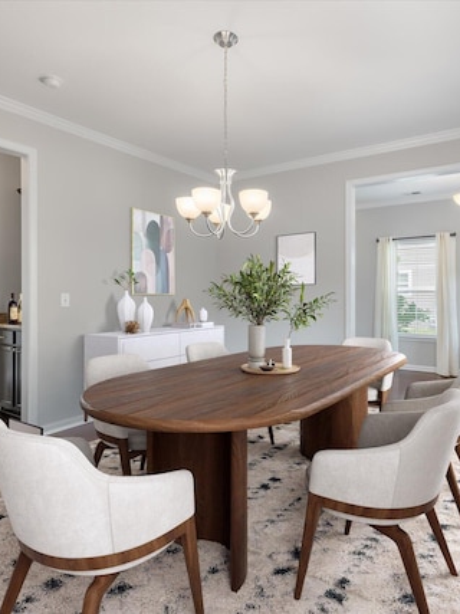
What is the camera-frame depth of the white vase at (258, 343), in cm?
244.9
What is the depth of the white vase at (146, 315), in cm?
417.6
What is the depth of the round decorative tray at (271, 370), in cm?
233.0
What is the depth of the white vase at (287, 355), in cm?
240.0
